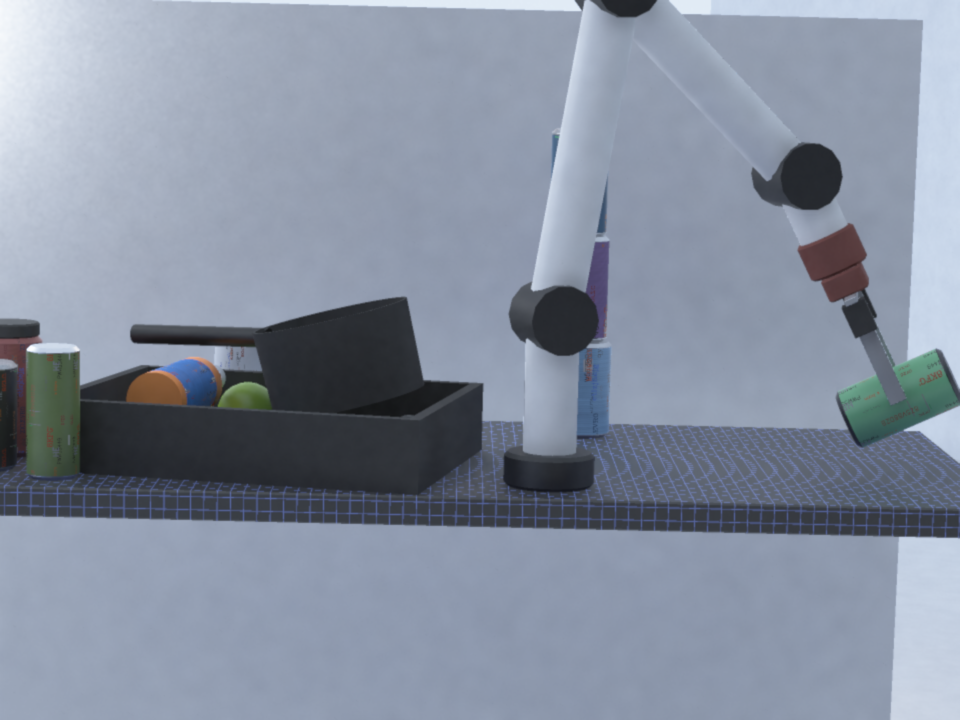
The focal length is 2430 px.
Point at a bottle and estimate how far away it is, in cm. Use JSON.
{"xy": [180, 384], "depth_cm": 249.5}
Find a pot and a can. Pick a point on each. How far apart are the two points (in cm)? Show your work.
Pot: at (319, 354), depth ≈ 252.1 cm
Can: at (53, 411), depth ≈ 242.6 cm
Offset across the image ≈ 26.6 cm
Depth offset = 252.1 - 242.6 = 9.5 cm
Total distance = sqrt(offset across the image^2 + depth offset^2) = sqrt(26.6^2 + 9.5^2) = 28.2 cm
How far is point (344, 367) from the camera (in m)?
2.523
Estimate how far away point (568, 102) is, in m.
2.439
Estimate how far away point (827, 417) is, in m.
3.093
